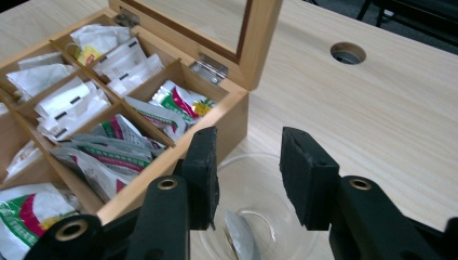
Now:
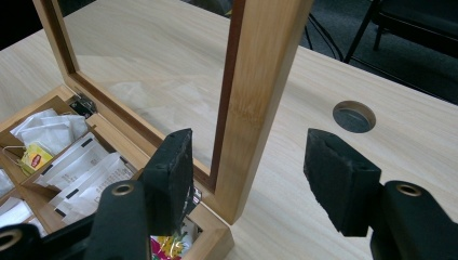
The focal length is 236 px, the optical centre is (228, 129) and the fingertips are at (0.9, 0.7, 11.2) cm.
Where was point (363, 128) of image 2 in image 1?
[355, 62]
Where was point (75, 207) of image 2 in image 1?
[125, 88]
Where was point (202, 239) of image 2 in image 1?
[228, 97]
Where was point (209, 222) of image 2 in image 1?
[233, 88]
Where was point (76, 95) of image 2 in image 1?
[120, 15]
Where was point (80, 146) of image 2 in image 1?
[127, 46]
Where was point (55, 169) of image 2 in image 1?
[109, 61]
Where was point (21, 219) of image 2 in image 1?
[84, 94]
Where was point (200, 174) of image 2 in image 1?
[226, 53]
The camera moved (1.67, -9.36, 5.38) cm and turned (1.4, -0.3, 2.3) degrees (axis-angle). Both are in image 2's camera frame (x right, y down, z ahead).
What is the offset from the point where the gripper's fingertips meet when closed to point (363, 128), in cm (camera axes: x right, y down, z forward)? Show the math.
In image 1: (355, 62)
Lens distortion: small
Corrected for the turn = (355, 62) rotated by (-1.4, 0.3, -2.3) degrees = (353, 63)
Parallax in y = 63 − 128 = -65 px
Pixels from centre = 63 − 129 = -66 px
Depth = (focal length × move down − pixels from centre × move ahead) / parallax = (236 × (-9.36) − (-66) × 5.38) / (-65) = (-2208.96 − (-355.08)) / (-65) = -1853.88 / (-65) = 28.5 cm
Right of the camera = (x − centre x) × depth / focal length = (363 − 228) × 28.5 / 236 = 16.3 cm
Down from the camera = (y − centre y) × depth / focal length = (128 − 129) × 28.5 / 236 = -0.1 cm
Offset = (right, down, depth) − fingertips = (16.3, -0.1, 28.5) − (0.9, 0.7, 11.2) = (15.4, -0.8, 17.3) cm
Would the fingertips close on that exact spot? no
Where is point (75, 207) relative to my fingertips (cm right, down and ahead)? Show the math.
In image 1: (125, 88)
Lens distortion: small
Corrected for the turn = (125, 88) rotated by (-1.4, 0.3, -2.3) degrees = (125, 98)
Parallax in y = 98 − 207 = -109 px
Pixels from centre = 98 − 129 = -31 px
Depth = (focal length × move down − pixels from centre × move ahead) / parallax = (236 × (-9.36) − (-31) × 5.38) / (-109) = (-2208.96 − (-166.78)) / (-109) = -2042.18 / (-109) = 18.7 cm
Right of the camera ≈ -12.3 cm
Down from the camera ≈ 6.2 cm
Offset = (right, down, depth) − fingertips = (-12.3, 6.2, 18.7) − (0.9, 0.7, 11.2) = (-13.2, 5.5, 7.5) cm
Would the fingertips close on that exact spot? no
